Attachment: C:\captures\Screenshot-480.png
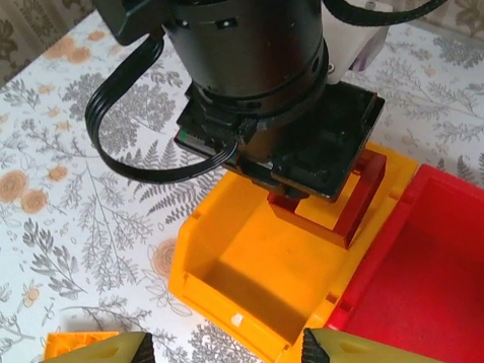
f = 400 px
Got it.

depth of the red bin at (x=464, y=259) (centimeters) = 33.1
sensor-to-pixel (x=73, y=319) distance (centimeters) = 34.4
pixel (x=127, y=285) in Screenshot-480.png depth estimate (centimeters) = 35.5
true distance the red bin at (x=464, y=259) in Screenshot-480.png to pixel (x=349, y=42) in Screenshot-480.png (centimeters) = 21.8
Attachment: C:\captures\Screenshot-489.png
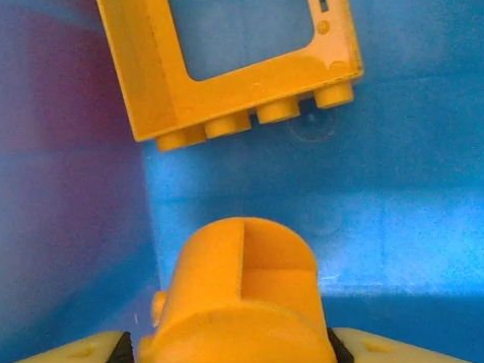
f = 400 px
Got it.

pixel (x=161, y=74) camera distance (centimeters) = 13.5
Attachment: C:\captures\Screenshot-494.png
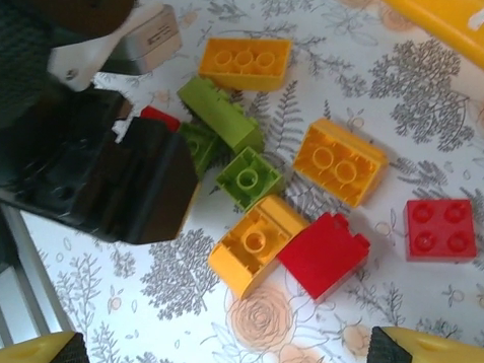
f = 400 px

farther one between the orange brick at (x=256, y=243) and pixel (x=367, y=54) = pixel (x=367, y=54)
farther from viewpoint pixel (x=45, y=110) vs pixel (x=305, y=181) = pixel (x=305, y=181)
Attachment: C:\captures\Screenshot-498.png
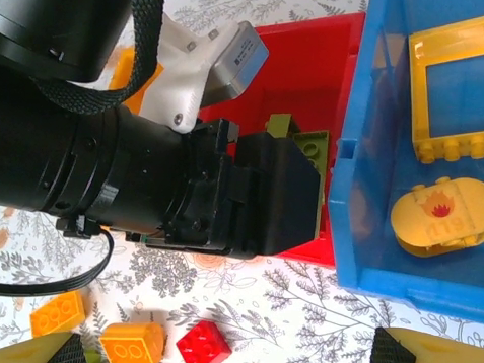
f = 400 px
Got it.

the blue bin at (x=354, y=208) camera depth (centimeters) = 22.0
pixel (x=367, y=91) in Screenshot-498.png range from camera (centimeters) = 23.0
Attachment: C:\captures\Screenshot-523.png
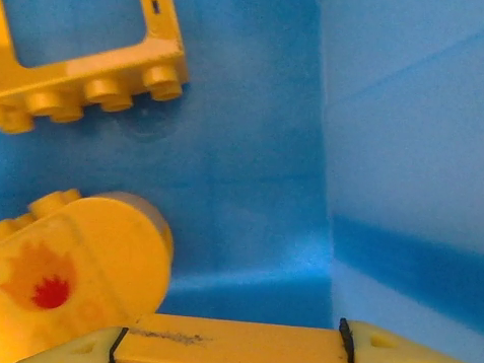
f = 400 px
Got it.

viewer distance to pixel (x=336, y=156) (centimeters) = 14.1
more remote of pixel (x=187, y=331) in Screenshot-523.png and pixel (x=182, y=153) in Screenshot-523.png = pixel (x=182, y=153) in Screenshot-523.png
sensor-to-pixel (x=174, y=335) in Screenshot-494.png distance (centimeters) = 24.7
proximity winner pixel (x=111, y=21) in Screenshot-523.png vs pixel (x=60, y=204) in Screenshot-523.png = pixel (x=60, y=204) in Screenshot-523.png
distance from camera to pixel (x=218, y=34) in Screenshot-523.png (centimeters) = 13.8
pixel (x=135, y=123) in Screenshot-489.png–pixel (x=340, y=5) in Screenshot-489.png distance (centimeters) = 7.0
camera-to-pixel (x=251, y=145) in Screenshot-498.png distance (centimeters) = 20.0
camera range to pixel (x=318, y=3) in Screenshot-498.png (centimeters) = 42.3
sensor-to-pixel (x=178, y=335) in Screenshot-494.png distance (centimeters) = 24.6
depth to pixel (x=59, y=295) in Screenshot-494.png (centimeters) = 27.8
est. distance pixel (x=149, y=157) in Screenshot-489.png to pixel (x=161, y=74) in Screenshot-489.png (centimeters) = 3.2
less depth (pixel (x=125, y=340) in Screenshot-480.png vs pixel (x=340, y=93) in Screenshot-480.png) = pixel (x=125, y=340) in Screenshot-480.png
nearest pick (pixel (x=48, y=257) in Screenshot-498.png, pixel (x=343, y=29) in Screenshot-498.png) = pixel (x=343, y=29) in Screenshot-498.png
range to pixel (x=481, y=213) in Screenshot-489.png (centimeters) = 12.8
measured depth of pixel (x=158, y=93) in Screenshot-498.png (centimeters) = 21.0
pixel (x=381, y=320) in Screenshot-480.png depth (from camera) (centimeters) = 31.5
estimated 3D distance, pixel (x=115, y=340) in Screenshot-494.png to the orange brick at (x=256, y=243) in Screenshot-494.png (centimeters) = 11.7
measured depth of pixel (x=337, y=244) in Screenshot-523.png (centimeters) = 14.5
